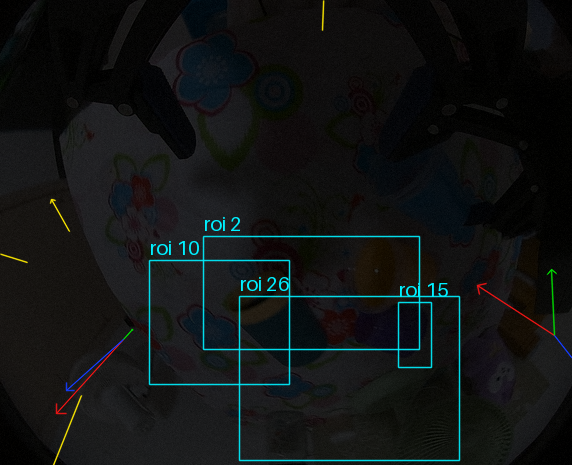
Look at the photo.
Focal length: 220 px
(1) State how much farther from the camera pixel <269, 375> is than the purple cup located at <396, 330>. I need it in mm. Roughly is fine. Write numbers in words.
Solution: Seventy-four millimetres
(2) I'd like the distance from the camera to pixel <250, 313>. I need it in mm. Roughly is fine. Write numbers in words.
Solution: One hundred seventy-six millimetres
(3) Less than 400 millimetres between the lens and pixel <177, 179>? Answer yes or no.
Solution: Yes
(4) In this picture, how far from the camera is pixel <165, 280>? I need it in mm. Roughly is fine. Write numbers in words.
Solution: Two hundred twenty-one millimetres
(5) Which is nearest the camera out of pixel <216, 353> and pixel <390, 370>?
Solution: Pixel <216, 353>
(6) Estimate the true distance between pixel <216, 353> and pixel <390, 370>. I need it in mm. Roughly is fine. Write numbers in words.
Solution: Three hundred four millimetres
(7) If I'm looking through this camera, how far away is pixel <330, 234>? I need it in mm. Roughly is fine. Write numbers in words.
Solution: Two hundred eighteen millimetres
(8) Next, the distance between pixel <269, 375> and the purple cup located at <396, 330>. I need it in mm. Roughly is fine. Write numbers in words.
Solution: Two hundred one millimetres
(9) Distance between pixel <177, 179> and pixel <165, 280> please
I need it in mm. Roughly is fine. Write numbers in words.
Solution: One hundred eighteen millimetres
